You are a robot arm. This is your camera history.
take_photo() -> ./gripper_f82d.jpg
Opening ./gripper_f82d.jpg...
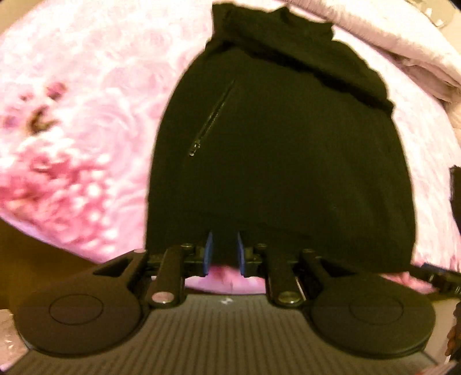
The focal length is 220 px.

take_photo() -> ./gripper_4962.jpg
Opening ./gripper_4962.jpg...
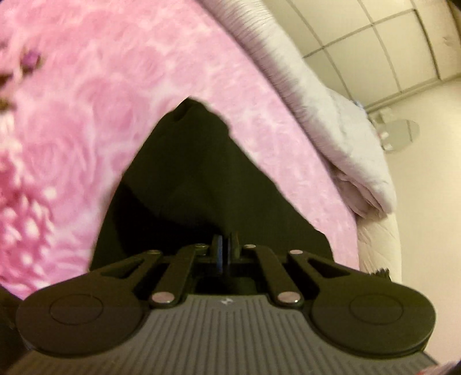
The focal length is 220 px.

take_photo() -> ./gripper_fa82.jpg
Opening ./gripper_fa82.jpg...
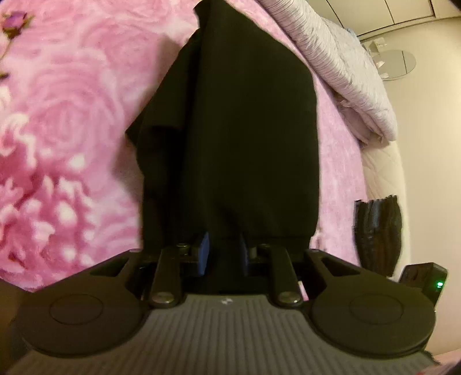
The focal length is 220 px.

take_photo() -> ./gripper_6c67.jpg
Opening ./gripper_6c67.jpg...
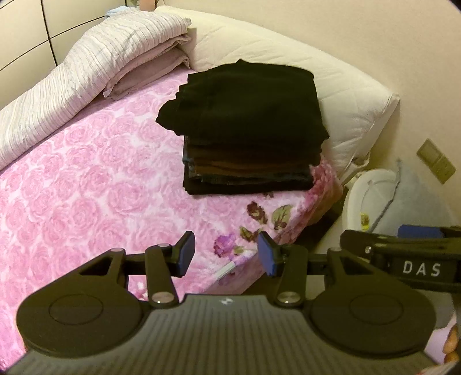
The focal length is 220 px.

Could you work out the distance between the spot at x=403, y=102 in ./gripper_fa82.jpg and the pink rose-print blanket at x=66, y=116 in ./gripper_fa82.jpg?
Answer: 200.1 cm.
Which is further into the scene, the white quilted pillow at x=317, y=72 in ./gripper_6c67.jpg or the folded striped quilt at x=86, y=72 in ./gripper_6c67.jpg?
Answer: The folded striped quilt.
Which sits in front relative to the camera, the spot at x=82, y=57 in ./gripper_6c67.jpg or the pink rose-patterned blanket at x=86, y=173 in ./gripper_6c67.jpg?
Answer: The pink rose-patterned blanket at x=86, y=173 in ./gripper_6c67.jpg.
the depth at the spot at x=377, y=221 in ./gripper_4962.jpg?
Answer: 108.7 cm.
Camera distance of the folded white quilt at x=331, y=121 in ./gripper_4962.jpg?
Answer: 86.4 cm.
